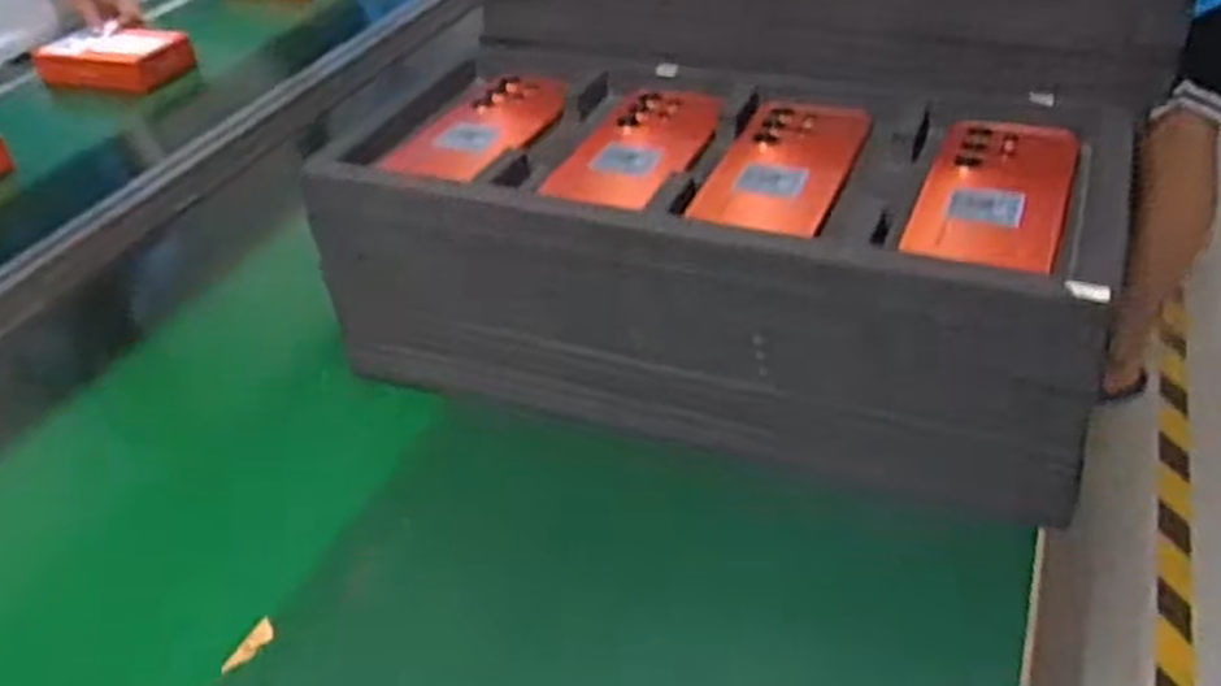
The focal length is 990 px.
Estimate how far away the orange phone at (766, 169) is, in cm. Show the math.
Edge pixels: (685, 215), (870, 118)
Real size across the line of sight: about 13.1 cm
Size in the image = sqrt((870 - 685)^2 + (215 - 118)^2) = 209 px
Depth = focal length * real size / size in the image = 990 * 13.1 / 209 = 62.1 cm
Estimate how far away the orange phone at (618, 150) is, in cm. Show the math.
Edge pixels: (537, 191), (721, 101)
Real size across the line of sight: about 13.6 cm
Size in the image = sqrt((721 - 537)^2 + (191 - 101)^2) = 205 px
Depth = focal length * real size / size in the image = 990 * 13.6 / 205 = 65.7 cm
